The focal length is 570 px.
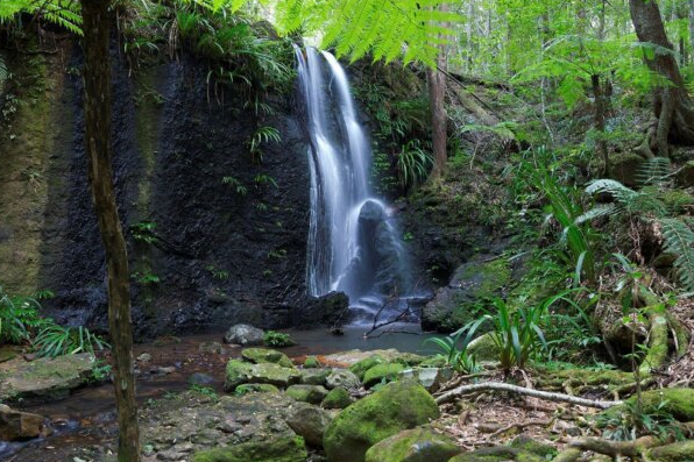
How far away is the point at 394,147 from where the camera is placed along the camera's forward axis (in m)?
12.7

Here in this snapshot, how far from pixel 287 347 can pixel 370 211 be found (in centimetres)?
446

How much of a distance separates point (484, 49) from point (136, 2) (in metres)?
13.5

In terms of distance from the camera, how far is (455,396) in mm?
3578

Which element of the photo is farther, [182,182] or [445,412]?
[182,182]

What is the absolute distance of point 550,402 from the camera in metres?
3.36

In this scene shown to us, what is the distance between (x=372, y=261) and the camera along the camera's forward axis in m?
11.1

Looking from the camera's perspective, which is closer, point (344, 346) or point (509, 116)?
point (344, 346)

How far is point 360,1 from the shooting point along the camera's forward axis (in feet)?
7.27

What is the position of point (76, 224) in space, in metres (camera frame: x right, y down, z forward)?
(-3.83, -0.10, 8.09)

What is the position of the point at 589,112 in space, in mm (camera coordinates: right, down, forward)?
(4903, -2398, 11458)

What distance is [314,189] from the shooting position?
35.5ft

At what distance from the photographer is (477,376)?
151 inches

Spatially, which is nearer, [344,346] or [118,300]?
[118,300]

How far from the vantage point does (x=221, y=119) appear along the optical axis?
981cm

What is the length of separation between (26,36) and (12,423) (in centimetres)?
586

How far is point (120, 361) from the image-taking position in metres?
1.88

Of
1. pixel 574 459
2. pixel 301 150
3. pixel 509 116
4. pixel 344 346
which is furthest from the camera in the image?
pixel 509 116

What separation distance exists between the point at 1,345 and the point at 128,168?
314cm

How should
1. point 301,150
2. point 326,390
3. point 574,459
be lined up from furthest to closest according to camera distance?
1. point 301,150
2. point 326,390
3. point 574,459

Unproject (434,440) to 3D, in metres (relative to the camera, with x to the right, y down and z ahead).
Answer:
(0.43, 1.02, 2.78)

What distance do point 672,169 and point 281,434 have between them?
6154mm

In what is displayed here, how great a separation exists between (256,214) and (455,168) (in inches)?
184
